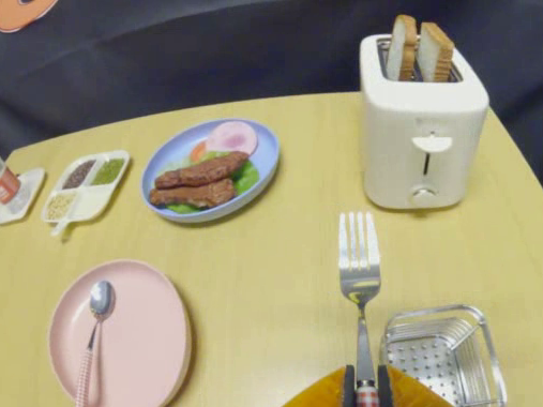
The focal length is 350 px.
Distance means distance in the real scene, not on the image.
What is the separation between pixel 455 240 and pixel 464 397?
0.206 meters

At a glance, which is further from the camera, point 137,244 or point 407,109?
point 137,244

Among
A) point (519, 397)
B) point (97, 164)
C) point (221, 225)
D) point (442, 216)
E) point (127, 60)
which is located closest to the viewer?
point (519, 397)

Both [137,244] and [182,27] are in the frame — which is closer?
[137,244]

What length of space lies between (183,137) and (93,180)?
182mm

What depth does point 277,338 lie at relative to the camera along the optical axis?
308mm

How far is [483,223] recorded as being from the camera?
356mm

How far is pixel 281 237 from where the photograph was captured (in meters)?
0.404

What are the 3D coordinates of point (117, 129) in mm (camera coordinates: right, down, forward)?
(-350, -182, 683)

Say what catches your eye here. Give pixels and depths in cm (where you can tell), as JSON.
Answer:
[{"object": "divided condiment tray", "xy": [85, 187]}, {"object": "wire cutlery holder", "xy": [448, 360]}, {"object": "white toaster", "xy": [422, 134], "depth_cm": 29.0}, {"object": "spoon", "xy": [93, 341]}, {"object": "fork", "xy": [360, 279], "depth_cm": 18.1}, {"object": "pink plate", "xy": [140, 343], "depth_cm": 32.5}]

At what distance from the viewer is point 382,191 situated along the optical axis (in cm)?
37.4

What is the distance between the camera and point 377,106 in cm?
29.1

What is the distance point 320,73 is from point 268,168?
1.165 ft

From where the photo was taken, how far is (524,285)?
282 millimetres

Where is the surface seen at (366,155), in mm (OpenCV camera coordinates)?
(101, -60, 361)

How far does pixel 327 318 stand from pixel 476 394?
163mm

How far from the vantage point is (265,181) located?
17.40 inches

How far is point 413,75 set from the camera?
337mm
